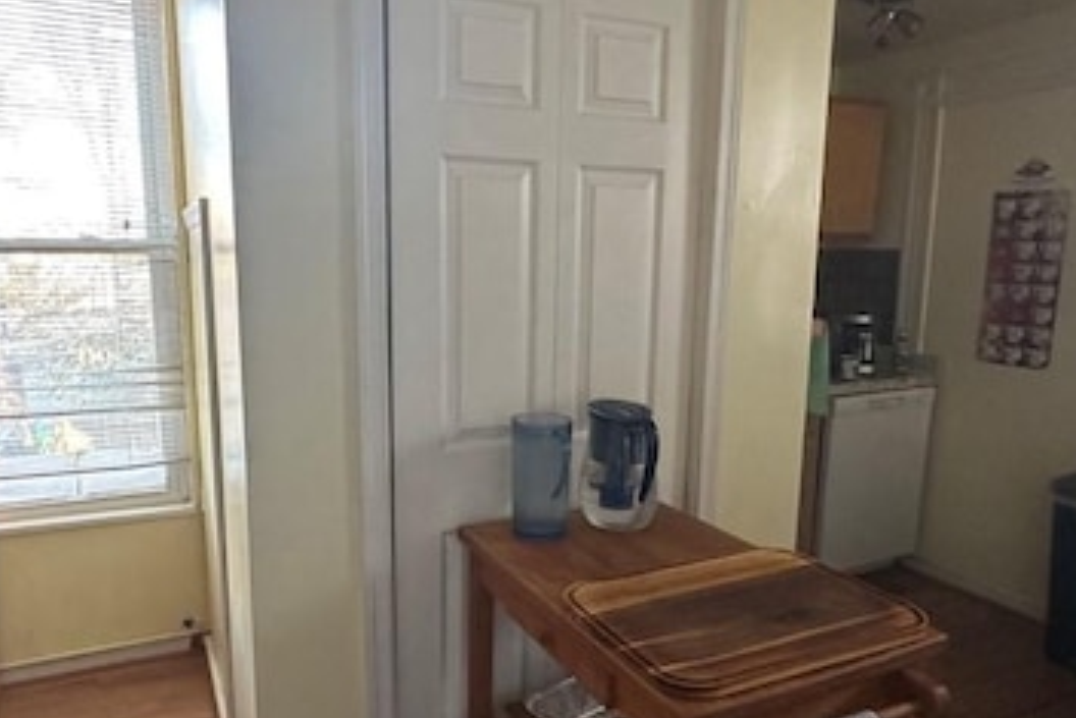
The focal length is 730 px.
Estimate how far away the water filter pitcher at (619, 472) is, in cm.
153.2
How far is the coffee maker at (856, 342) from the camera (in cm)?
333.8
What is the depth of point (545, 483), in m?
1.531
